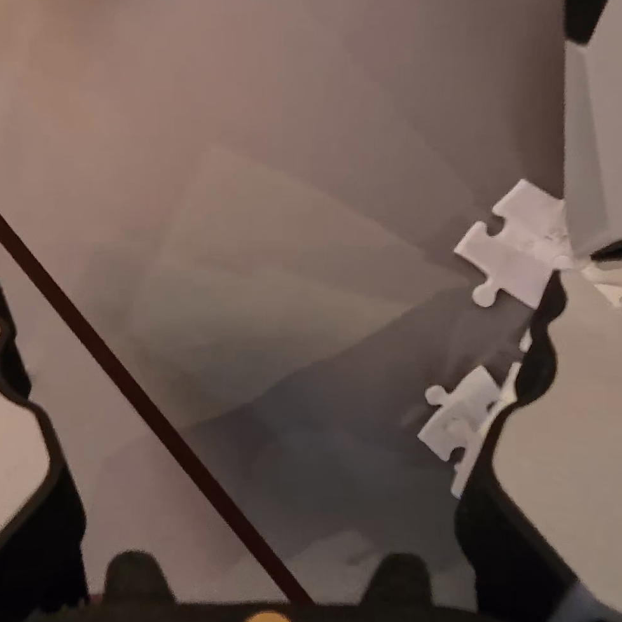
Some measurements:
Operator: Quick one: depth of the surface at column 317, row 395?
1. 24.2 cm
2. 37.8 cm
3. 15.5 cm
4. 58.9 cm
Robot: 3.
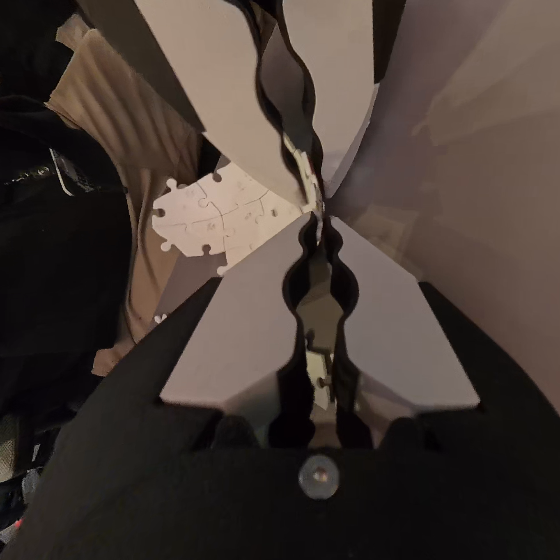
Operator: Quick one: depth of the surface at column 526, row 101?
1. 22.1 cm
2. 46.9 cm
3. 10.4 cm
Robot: 3.
